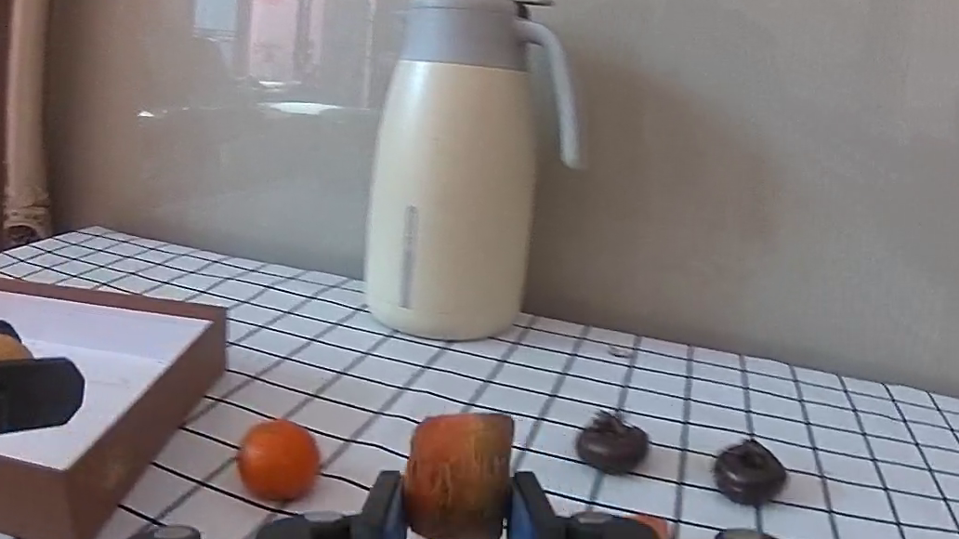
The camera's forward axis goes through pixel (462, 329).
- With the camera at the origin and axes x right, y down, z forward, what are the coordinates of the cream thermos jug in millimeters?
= (-2, -131, 506)
